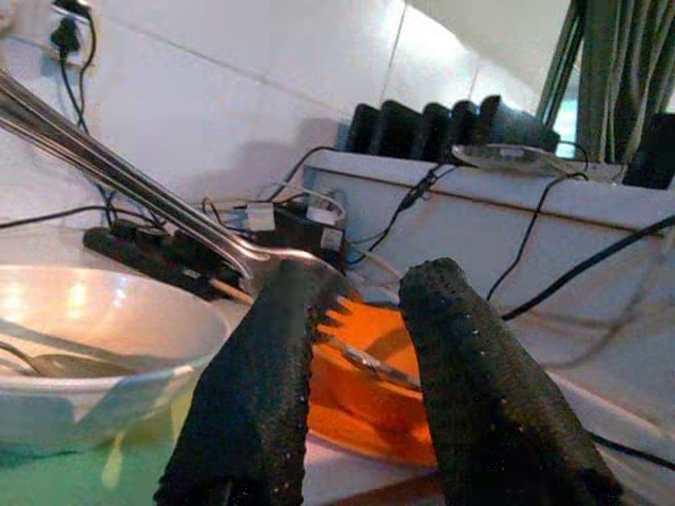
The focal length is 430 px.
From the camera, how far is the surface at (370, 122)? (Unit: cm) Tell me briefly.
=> The distance from the camera to the surface at (370, 122) is 85.0cm.
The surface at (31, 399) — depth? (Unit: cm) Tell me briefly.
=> The depth of the surface at (31, 399) is 16.6cm.
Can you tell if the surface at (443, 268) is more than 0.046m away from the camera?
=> Yes.
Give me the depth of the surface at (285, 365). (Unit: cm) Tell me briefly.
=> The surface at (285, 365) has a depth from the camera of 6.5cm.
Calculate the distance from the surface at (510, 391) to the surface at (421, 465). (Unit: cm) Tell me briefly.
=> Measured in 3D, the distance from the surface at (510, 391) to the surface at (421, 465) is 26.8cm.
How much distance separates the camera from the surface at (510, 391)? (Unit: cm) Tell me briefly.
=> From the viewpoint of this photo, the surface at (510, 391) is 6.2cm away.
